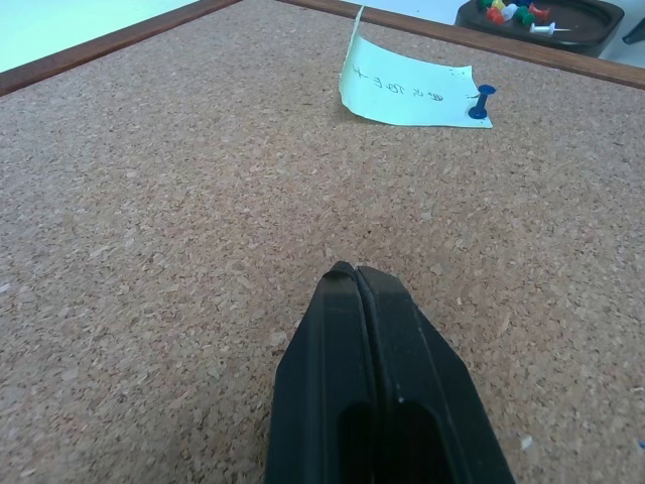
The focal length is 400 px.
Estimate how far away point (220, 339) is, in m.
0.098
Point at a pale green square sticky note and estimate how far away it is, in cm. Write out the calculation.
Pixel: (409, 90)
Edge pixels: (346, 52), (479, 129)
Apparent span = √((479 - 346)² + (129 - 52)²) = 154 px
Real span ≈ 6.8 cm
Depth = focal length · real span / apparent span = 400 · 6.8 / 154 = 17.7 cm
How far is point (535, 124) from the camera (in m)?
0.166
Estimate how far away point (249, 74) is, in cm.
19.4
